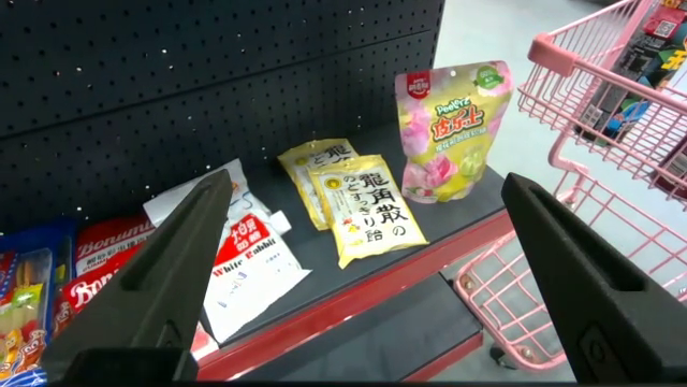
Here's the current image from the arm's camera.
depth separation pixel column 399, row 65 to pixel column 517, row 347 - 158 mm.
depth separation pixel column 238, row 291 to pixel column 360, row 97 - 207 mm.
lens-to-pixel column 140, row 214 distance - 550 mm.
depth of pixel column 464, row 138 - 511 mm.
Distance (pixel column 330, row 352, pixel column 464, row 138) - 557 mm.
distance from pixel column 140, row 214 to pixel column 360, row 97 - 421 mm.
pixel column 330, row 352 observed depth - 794 mm.
